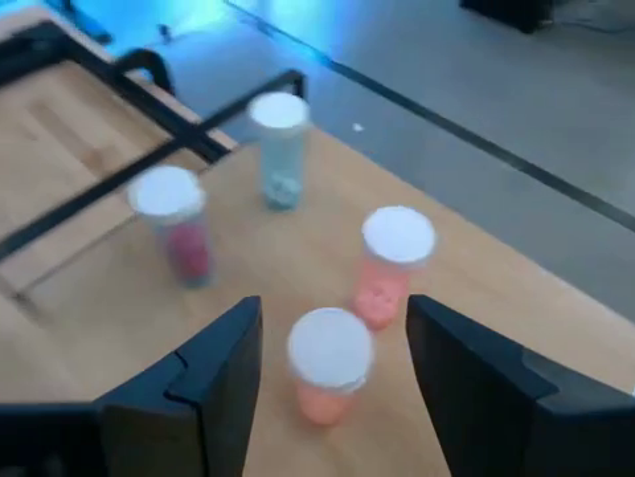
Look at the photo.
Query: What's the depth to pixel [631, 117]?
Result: The estimated depth of pixel [631, 117] from the camera is 1.994 m.
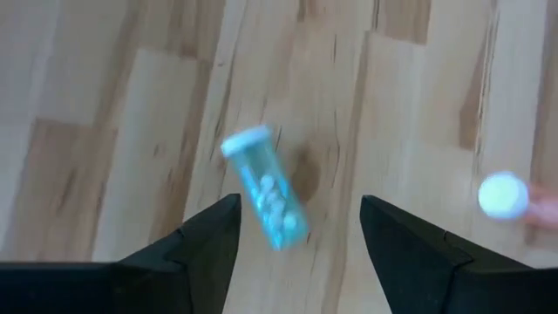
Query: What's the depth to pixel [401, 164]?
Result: The estimated depth of pixel [401, 164] from the camera is 0.178 m.
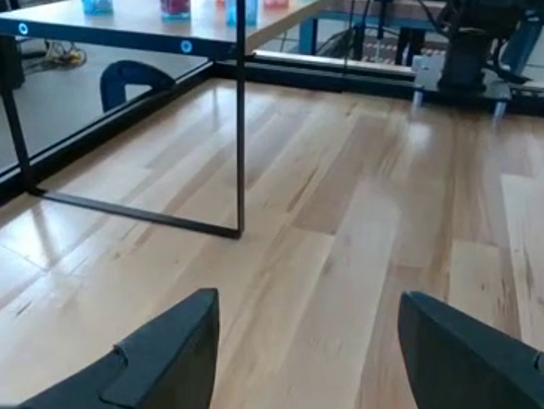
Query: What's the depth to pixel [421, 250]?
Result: The estimated depth of pixel [421, 250] from the camera is 0.365 m.
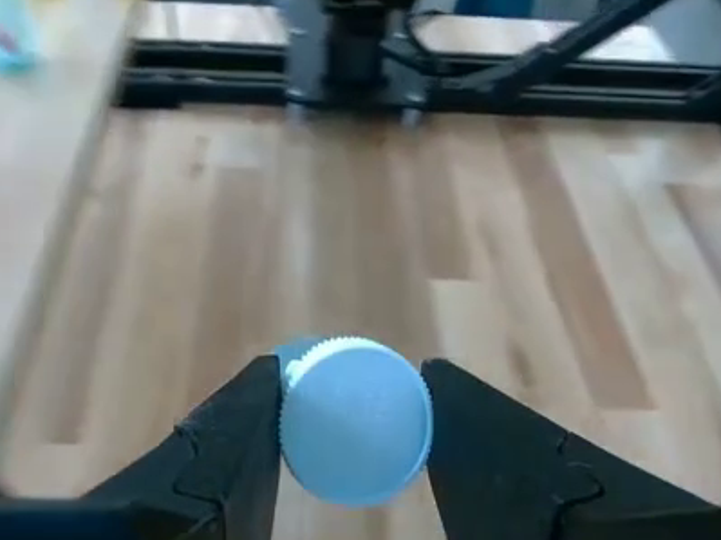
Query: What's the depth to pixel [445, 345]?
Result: The estimated depth of pixel [445, 345] from the camera is 0.395 m.
